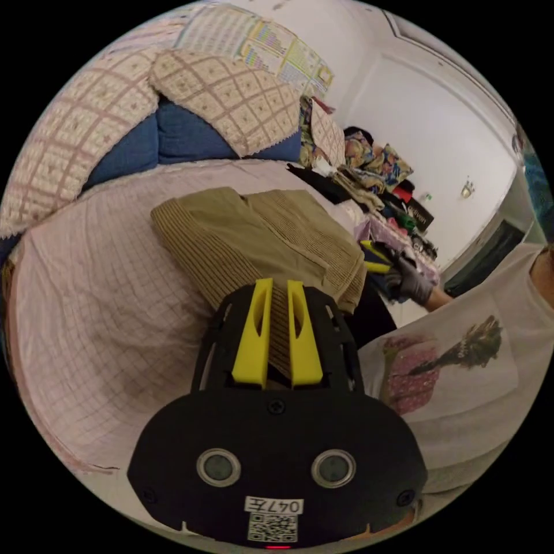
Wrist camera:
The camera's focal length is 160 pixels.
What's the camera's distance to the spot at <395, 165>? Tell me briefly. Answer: Maybe 10.1 feet.
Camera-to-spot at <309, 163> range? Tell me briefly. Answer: Looks like 8.0 feet.
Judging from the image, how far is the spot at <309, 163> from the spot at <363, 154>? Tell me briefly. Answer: Best guess: 8.0 feet.
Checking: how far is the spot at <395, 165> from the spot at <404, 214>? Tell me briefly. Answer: Straight line: 7.3 feet.
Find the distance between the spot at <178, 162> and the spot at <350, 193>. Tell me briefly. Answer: Around 7.5 feet.
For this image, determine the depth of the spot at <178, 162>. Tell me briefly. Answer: 3.6 feet from the camera.
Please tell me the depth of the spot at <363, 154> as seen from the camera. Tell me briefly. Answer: Depth: 10.8 feet.
